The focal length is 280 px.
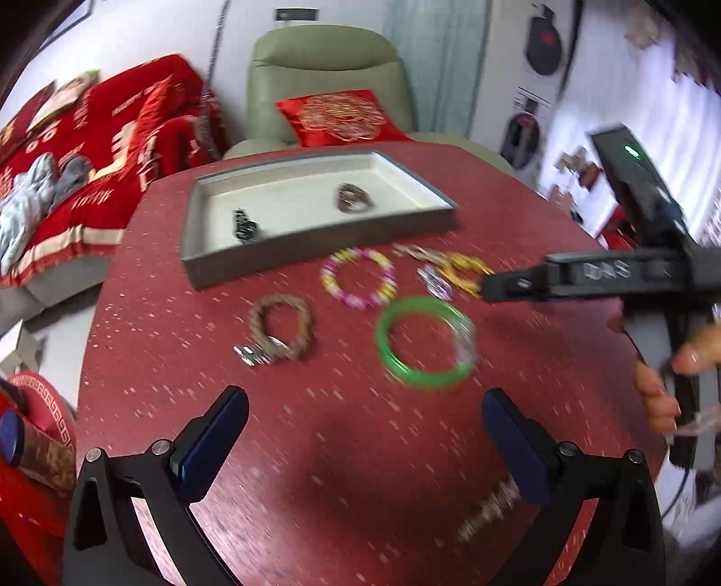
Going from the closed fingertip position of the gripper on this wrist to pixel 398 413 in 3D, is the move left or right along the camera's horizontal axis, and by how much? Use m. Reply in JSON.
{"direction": "right", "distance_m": 0.023}

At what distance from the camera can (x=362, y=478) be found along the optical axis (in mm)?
140

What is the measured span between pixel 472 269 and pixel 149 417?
0.32m

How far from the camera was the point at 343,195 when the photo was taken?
322 millimetres

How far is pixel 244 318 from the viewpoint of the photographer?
0.685 ft

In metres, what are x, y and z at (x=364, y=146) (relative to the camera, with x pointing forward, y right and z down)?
(0.541, 0.003, -0.359)

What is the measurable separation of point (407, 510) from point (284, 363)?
4.99 inches

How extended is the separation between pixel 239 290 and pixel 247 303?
1.8 cm

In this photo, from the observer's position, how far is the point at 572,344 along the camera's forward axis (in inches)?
8.57

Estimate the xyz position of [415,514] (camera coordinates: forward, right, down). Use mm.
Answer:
(125, 30, 118)

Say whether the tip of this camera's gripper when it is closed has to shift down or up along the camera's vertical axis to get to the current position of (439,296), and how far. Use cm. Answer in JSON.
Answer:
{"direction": "up", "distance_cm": 4.5}

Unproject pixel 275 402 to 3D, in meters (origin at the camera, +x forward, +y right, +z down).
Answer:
(0.167, -0.057, 0.061)

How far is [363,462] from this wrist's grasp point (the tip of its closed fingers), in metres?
0.06

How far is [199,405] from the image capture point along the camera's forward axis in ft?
0.52

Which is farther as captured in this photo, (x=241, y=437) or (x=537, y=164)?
(x=537, y=164)

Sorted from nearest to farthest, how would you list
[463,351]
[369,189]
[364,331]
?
[463,351], [364,331], [369,189]

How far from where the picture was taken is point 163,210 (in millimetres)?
325

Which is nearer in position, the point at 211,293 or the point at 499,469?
the point at 499,469

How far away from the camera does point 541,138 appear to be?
1565mm

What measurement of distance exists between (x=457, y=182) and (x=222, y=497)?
53.0 cm

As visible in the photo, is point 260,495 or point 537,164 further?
point 537,164

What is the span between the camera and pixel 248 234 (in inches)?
10.05

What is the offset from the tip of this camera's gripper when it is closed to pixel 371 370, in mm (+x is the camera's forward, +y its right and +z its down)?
(59, 6, 8)

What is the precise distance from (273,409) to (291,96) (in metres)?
1.21

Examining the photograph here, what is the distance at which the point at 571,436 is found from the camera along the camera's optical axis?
0.15m

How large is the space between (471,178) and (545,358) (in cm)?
40.1

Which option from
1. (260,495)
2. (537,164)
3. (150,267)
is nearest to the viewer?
(260,495)
